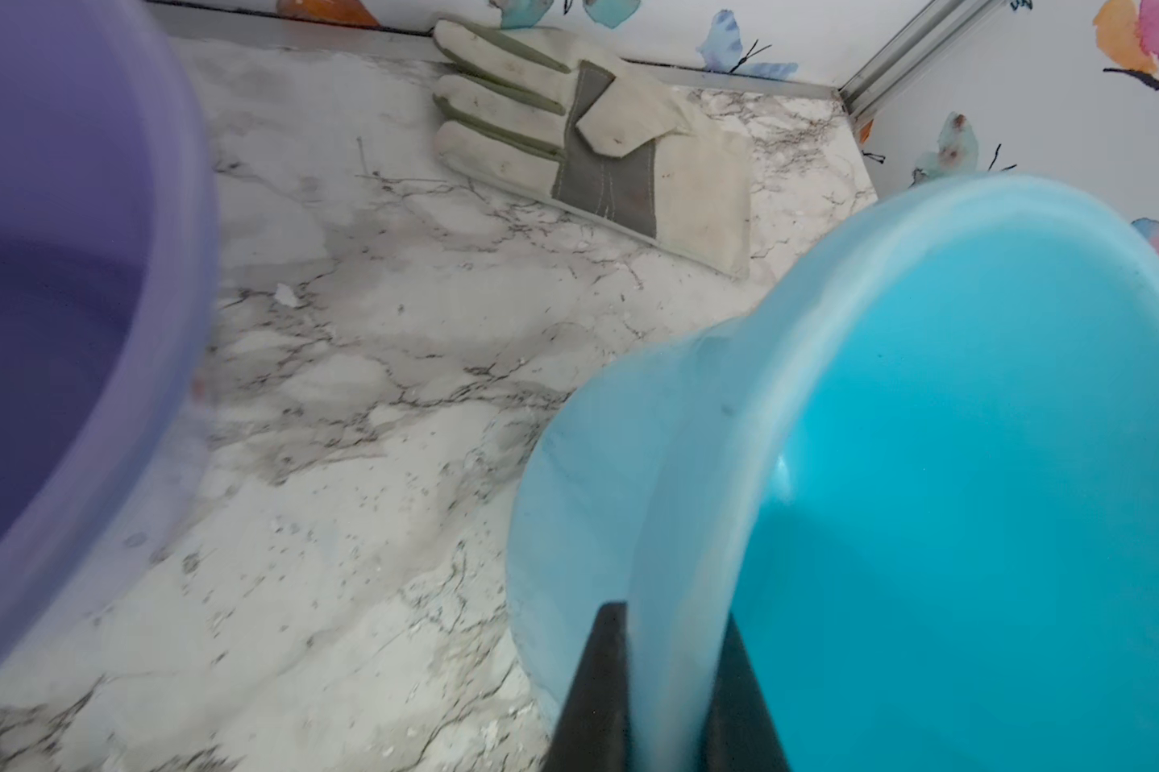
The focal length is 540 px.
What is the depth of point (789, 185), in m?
0.492
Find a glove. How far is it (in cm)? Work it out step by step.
Pixel: (565, 126)
Edge pixels: (443, 76), (748, 191)
Apparent span = √((748 - 443)² + (191 - 76)²) = 326 px
True span ≈ 24.5 cm
Depth = focal length · true span / apparent span = 540 · 24.5 / 326 = 40.6 cm
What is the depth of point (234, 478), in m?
0.236
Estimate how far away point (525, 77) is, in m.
0.366
